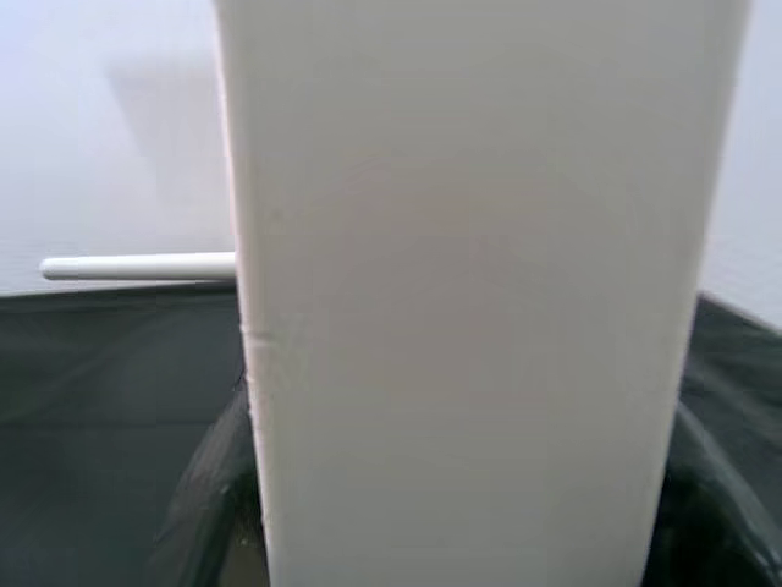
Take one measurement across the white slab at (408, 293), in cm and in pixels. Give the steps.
True size ≈ 5.1 cm
Edge pixels: (240, 293), (697, 293)
Size in pixels = 697 − 240 = 457 px
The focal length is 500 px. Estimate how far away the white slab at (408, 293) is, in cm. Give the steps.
Distance = focal length × true size ÷ size in pixels = 500 × 5.1 ÷ 457 = 5.6 cm
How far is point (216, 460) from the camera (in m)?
0.062
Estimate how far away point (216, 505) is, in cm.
5.8
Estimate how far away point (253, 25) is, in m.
0.046
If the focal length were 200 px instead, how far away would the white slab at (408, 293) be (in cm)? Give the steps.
Distance = focal length × true size ÷ size in pixels = 200 × 5.1 ÷ 457 = 2.2 cm
